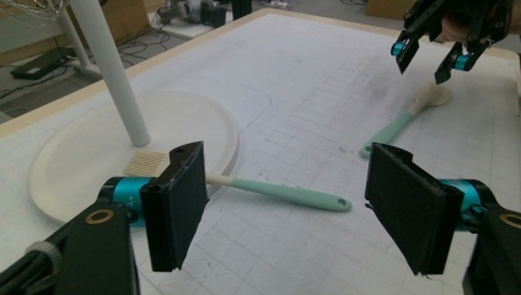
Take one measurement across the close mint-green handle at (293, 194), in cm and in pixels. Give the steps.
Physical size ≈ 10.5 cm
Opposite edges: (233, 182), (351, 206)
Apparent size = sqrt((351 - 233)^2 + (206 - 182)^2) = 120 px
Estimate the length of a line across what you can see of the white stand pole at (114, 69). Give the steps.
Physical size ≈ 1.7 cm
Opposite edges: (104, 74), (123, 66)
Apparent size = sqrt((123 - 104)^2 + (74 - 66)^2) = 21 px
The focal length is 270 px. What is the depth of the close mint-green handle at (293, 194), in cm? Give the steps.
Distance from the camera = focal length * physical size / apparent size = 270 * 10.5 / 120 = 23.6 cm
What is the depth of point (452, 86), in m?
0.391
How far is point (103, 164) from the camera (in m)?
0.263
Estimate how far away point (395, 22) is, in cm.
249.4
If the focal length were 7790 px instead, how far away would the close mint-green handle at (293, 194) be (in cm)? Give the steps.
Distance from the camera = focal length * physical size / apparent size = 7790 * 10.5 / 120 = 681.6 cm
